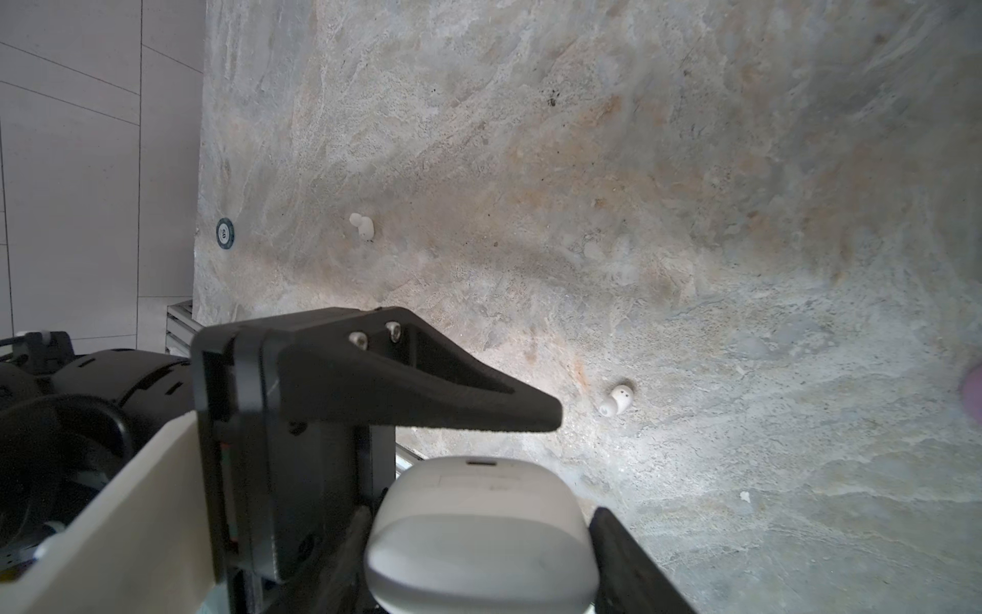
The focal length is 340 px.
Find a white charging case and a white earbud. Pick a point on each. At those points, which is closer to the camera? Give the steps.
White charging case: at (478, 553), depth ≈ 7.7 cm
White earbud: at (617, 399), depth ≈ 25.2 cm
Depths: 7.7 < 25.2
Answer: white charging case
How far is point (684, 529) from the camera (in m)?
0.25
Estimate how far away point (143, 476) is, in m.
0.08
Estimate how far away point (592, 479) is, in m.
0.28
